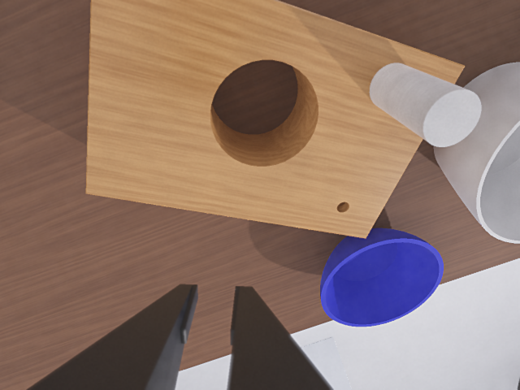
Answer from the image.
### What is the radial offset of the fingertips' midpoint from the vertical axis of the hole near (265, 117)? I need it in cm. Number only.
3.2

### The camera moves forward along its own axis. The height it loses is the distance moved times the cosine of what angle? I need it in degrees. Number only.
33

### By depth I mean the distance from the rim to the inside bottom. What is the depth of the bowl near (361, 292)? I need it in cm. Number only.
3.1

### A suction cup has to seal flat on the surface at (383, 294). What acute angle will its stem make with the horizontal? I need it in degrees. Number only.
31

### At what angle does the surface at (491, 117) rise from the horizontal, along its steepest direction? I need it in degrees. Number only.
80

